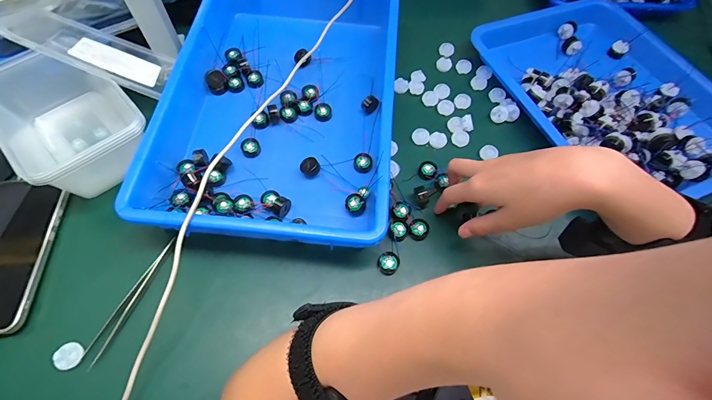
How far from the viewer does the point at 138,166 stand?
33.1cm

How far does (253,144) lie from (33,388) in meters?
0.294

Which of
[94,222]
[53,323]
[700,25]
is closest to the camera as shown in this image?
[53,323]

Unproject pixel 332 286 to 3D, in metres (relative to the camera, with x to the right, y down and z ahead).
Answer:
(-0.023, 0.085, 0.343)

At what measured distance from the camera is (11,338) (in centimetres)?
31.0

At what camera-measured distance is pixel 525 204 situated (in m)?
0.277

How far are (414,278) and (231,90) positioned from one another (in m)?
0.325

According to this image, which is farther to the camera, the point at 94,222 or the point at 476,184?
the point at 94,222

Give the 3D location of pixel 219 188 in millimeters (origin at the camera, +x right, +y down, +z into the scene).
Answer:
(-148, -12, 381)

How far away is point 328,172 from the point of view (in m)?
0.399

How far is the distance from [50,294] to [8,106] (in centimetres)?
22.0

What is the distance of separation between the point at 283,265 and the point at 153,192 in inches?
5.57

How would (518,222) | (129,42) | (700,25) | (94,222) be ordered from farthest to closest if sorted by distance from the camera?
(700,25) > (129,42) > (94,222) > (518,222)

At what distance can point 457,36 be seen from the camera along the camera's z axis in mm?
760

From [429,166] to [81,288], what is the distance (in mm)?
382

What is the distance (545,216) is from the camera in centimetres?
27.2

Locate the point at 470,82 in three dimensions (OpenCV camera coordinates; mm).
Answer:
(159, -164, 488)

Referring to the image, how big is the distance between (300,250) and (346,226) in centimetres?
5.4

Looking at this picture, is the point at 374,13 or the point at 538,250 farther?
the point at 374,13

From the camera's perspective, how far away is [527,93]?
44.8 centimetres

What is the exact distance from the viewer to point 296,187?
38.7 centimetres

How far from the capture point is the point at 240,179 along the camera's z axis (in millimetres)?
392

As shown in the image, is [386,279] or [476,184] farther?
[386,279]
